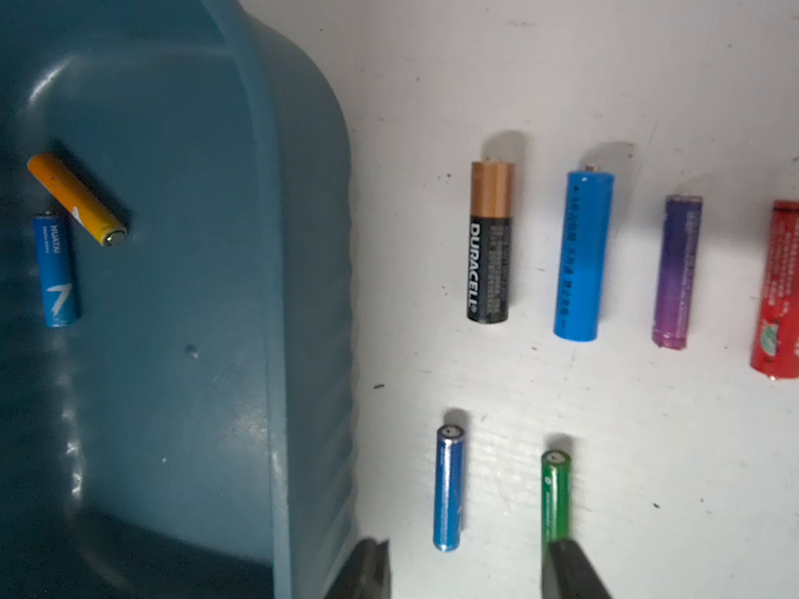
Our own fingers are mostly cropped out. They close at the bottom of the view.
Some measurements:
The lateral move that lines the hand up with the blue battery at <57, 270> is 0.160 metres to the left.
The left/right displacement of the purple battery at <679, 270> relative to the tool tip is 0.066 metres to the right.
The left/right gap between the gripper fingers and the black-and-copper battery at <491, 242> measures 0.011 metres to the right.
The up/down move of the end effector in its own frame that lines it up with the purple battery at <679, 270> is 0.023 metres up.
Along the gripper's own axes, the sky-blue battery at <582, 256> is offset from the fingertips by 0.038 metres to the right, 0.026 metres up and 0.077 metres forward.
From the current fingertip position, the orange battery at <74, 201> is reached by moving 0.144 metres to the left, 0.028 metres up and 0.119 metres forward.
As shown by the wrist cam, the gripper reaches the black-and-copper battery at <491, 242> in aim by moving up.
